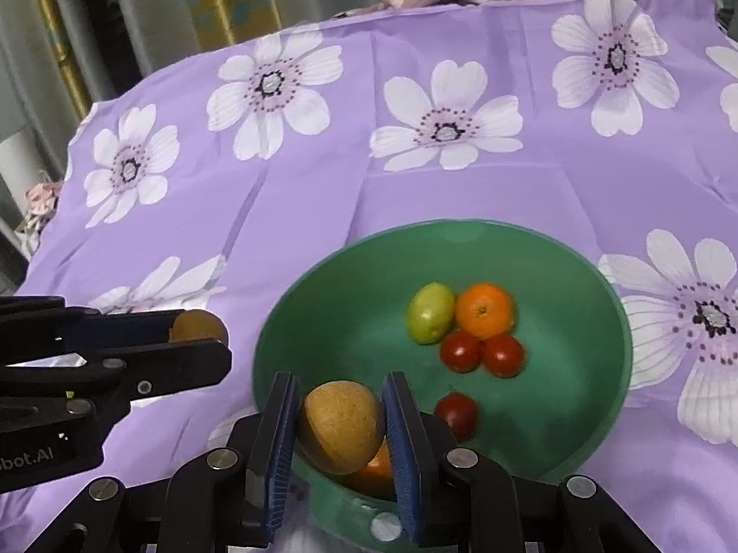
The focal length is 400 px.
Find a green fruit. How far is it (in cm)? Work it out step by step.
Location: (430, 311)
Endpoints: (427, 343), (433, 282)
Span in pixels = sqrt((433 - 427)^2 + (343 - 282)^2) = 61 px
True span: about 4.5 cm
Distance from the camera = focal length * true span / span in pixels = 400 * 4.5 / 61 = 29.5 cm
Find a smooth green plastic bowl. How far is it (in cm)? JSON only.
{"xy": [336, 326], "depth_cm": 28.4}
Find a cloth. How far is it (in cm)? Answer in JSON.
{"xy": [607, 121], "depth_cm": 48.5}
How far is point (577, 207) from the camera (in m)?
0.372
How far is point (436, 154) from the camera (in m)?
0.528
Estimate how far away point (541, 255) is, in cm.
23.8
